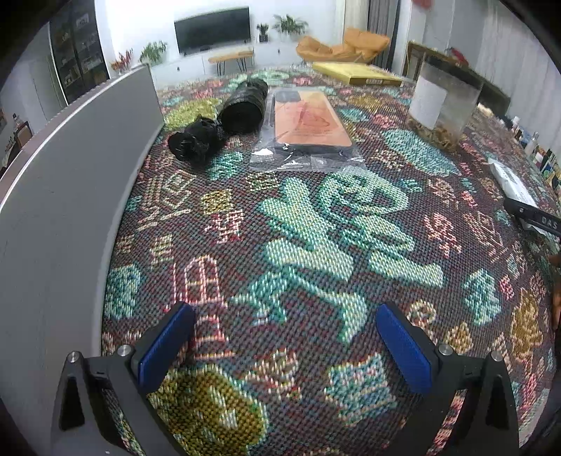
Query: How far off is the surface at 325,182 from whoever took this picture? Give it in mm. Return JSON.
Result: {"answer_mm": 163}
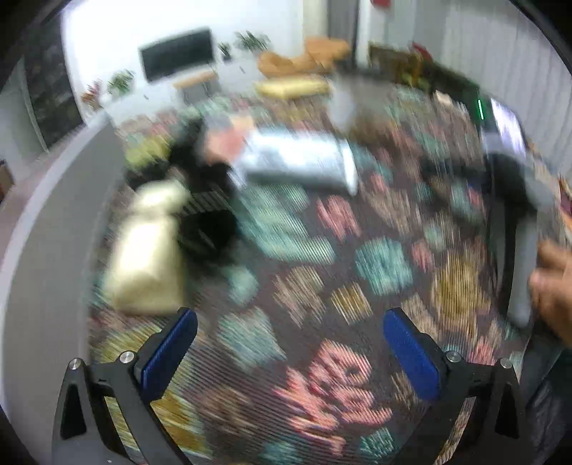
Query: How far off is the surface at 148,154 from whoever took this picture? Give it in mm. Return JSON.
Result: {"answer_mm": 277}
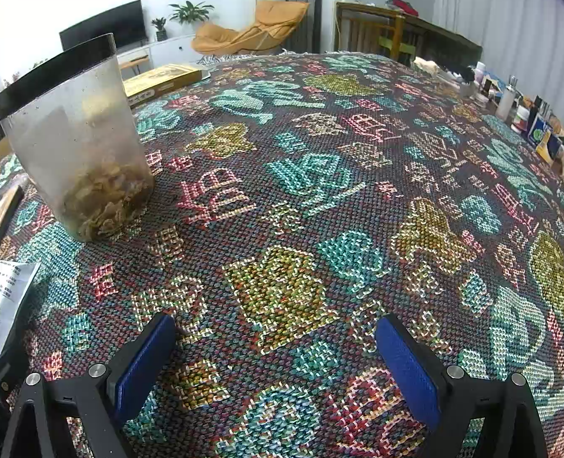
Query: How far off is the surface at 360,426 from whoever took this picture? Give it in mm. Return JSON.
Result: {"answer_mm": 82}
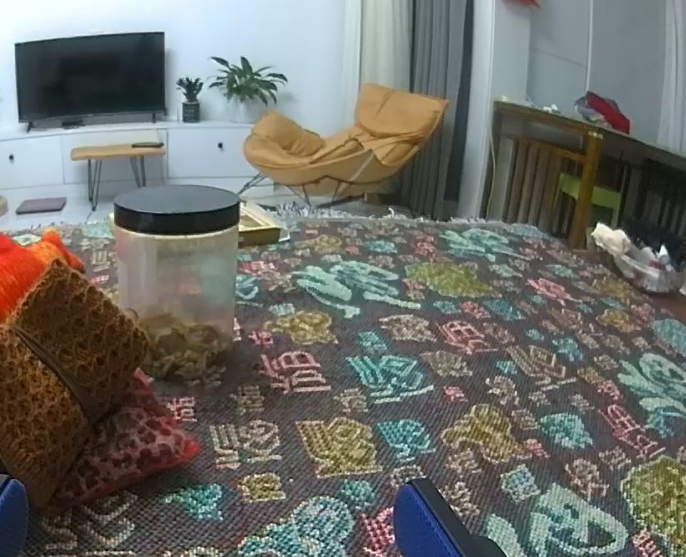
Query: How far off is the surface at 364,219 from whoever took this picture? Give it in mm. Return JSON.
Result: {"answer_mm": 766}
